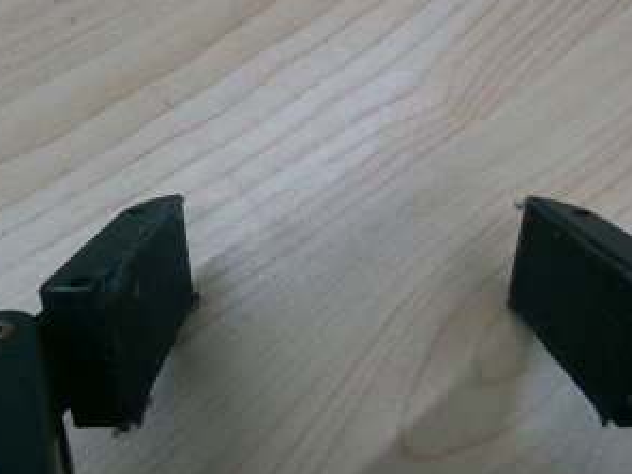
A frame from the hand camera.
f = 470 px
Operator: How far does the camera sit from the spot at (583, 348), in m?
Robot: roughly 0.077 metres
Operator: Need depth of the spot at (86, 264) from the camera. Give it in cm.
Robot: roughly 6.9 centimetres
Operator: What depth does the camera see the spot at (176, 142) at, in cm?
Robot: roughly 12.6 centimetres
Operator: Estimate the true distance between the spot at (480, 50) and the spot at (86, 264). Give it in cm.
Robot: roughly 12.3 centimetres
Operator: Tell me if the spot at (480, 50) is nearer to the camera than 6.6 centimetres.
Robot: no
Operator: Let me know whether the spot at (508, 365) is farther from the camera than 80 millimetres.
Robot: yes
